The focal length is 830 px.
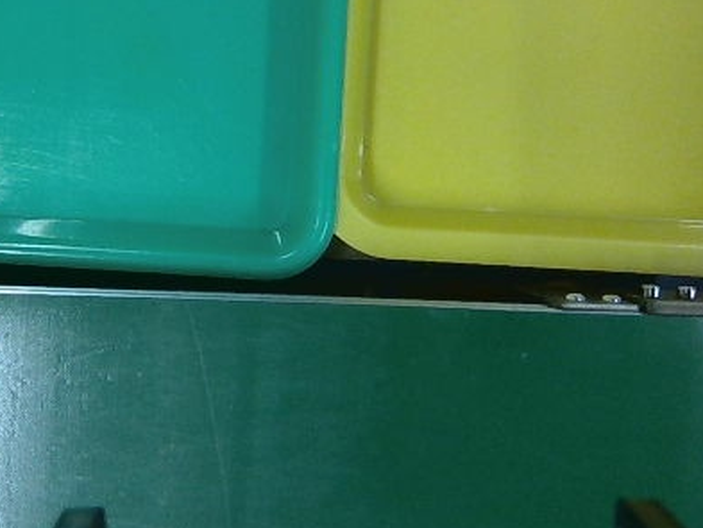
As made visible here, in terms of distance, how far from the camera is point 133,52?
377mm

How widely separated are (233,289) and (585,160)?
177 millimetres

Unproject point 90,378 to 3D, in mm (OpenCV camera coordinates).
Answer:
(-103, 45, 326)

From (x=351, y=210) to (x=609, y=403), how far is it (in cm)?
13.1

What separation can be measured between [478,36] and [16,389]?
25.7 centimetres

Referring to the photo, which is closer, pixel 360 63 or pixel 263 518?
pixel 263 518

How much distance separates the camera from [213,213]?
385 mm

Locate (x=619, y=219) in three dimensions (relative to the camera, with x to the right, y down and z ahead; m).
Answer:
(0.127, -0.022, 0.405)

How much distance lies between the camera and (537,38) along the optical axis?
1.293ft

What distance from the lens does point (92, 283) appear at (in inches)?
14.70

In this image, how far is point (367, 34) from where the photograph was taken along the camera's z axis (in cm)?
38.1

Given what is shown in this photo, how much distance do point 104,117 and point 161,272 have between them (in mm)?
81

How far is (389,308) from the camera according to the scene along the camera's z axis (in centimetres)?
33.2

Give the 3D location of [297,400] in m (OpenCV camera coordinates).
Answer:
(-0.021, 0.054, 0.333)

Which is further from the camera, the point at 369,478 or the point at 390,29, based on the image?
the point at 390,29

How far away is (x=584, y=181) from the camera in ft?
1.32

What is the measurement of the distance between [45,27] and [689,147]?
1.011ft

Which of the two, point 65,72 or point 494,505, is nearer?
point 494,505

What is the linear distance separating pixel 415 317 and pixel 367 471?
64 millimetres

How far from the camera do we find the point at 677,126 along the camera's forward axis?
40.3cm

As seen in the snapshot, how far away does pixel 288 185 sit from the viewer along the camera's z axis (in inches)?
14.87
